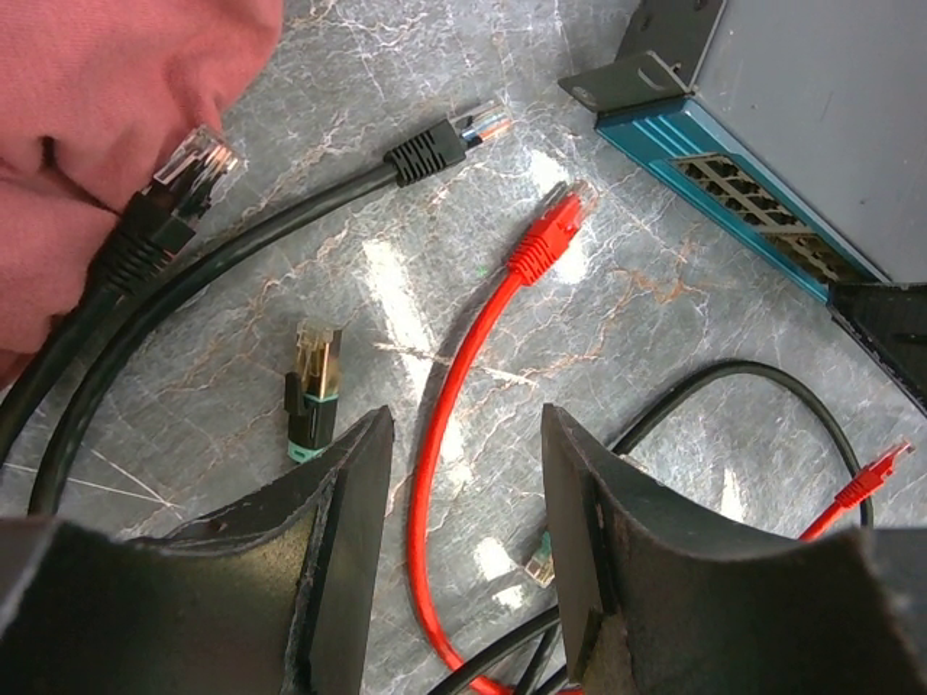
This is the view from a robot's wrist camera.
1. Which side of the gripper jaws is the red plug at (871,478) on in the image, right or left?
A. left
B. right
B. right
2. pick left or right: which way must the red cloth at (107,80) move to be horizontally centred in the image?
A. left
B. right
B. right
3. What is the depth of the red cloth at (107,80) relative to the red plug at (871,478), as seen from the camera: closer or farther?
A. farther
B. closer
B. closer
4. Starting from the red plug at (871,478), which way in the image do you go to reach the red cloth at (107,80): up or down?
A. down
B. up
B. up
